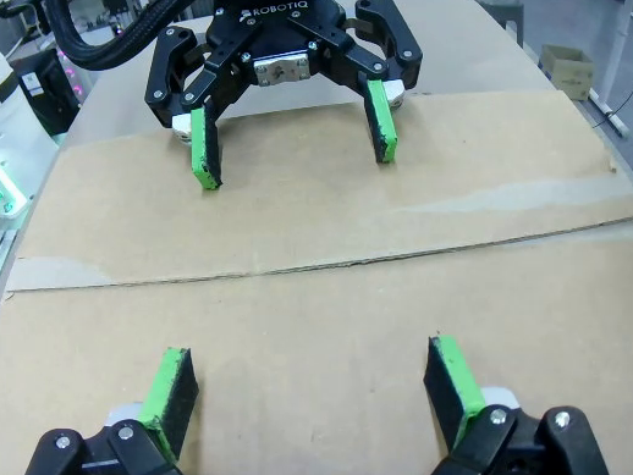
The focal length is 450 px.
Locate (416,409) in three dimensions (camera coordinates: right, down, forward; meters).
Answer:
(0.033, 0.055, 0.135)

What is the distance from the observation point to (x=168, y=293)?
0.196 meters

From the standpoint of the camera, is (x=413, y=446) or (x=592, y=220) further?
(x=592, y=220)

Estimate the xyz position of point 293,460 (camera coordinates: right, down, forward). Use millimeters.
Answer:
(-6, 69, 126)

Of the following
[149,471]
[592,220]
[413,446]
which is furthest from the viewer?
[592,220]

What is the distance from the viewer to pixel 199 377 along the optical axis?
0.147 meters

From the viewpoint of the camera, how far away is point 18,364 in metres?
0.154

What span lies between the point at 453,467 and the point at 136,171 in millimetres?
239

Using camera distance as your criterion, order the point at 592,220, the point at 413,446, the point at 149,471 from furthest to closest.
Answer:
the point at 592,220 → the point at 413,446 → the point at 149,471

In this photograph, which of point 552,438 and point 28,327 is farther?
point 28,327

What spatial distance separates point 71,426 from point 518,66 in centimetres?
51.2

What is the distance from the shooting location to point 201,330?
0.161 metres

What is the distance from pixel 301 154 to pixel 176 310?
11.3 centimetres

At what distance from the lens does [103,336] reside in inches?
7.15

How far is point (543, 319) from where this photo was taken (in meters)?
0.151

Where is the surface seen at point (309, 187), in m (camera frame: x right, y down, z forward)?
(-0.003, -0.026, 0.231)

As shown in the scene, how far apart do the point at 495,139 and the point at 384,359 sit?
0.161 meters

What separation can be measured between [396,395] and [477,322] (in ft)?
0.134

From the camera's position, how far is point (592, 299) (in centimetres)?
15.3

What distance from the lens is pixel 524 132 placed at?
24.8cm

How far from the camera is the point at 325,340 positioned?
15.4 centimetres

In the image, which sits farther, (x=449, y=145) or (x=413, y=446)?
(x=449, y=145)

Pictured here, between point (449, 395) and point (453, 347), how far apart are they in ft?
0.056
